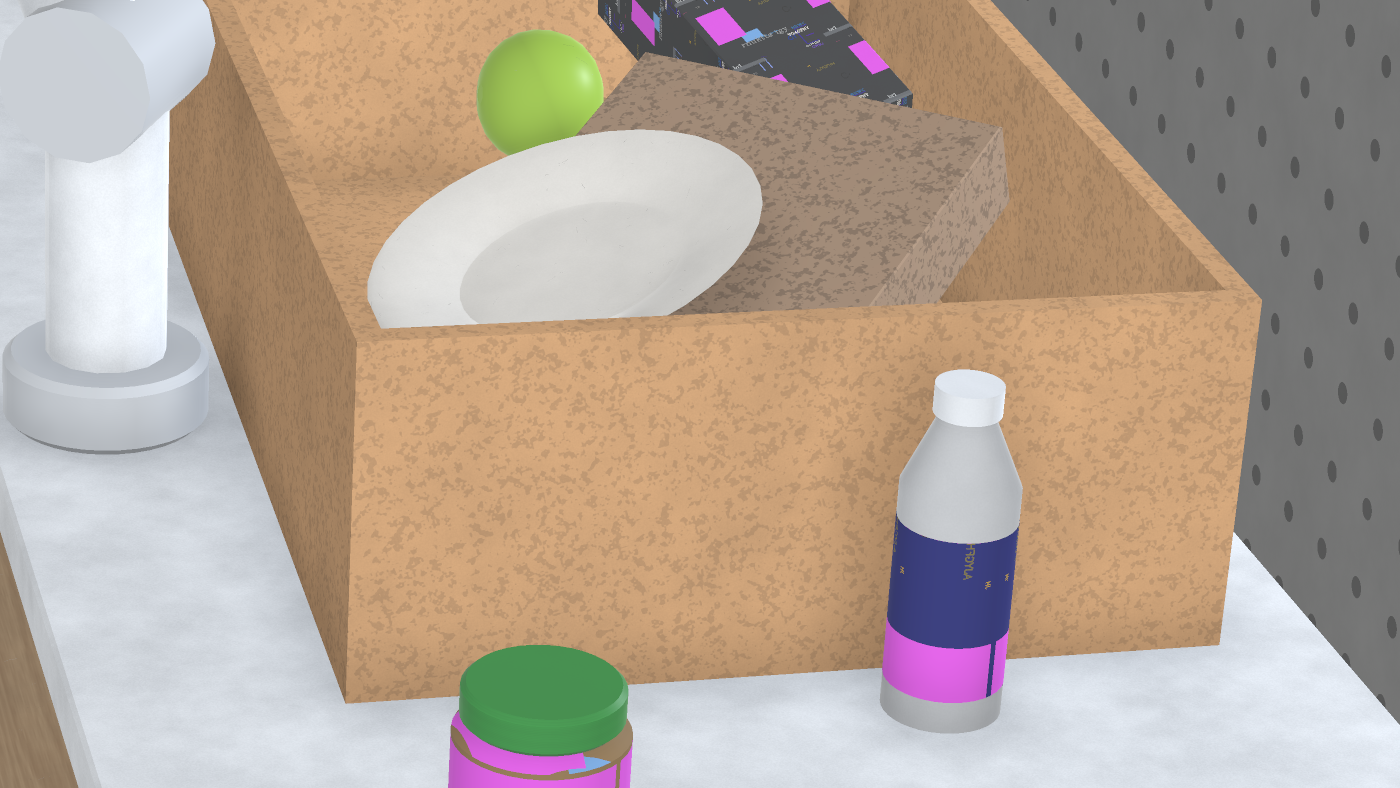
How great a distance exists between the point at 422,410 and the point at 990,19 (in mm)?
512

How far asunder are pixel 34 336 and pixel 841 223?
0.406 metres

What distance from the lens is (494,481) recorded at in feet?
6.099

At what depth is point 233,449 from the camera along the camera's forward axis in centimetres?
210.9

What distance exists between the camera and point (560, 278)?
199.2 cm

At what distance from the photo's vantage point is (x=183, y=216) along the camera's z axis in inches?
90.54

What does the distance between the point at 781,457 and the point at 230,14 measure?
0.441 m

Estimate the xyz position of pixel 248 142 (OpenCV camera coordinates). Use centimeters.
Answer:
(-21.3, -11.9, 207.3)

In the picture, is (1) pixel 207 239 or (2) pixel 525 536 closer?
(2) pixel 525 536

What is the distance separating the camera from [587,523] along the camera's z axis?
1.879 m

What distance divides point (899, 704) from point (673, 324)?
196 mm

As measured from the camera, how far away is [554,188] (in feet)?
6.721

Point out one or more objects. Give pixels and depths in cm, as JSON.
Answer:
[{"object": "plate", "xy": [571, 234], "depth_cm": 202.1}]

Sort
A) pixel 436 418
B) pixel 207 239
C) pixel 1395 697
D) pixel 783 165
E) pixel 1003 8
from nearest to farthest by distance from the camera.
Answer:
pixel 436 418 → pixel 783 165 → pixel 207 239 → pixel 1395 697 → pixel 1003 8

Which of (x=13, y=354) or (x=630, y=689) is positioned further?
(x=13, y=354)

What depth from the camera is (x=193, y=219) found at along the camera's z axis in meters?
2.264

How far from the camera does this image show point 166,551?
2.007m

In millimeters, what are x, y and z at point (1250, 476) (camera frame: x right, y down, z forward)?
(361, 54, 2881)
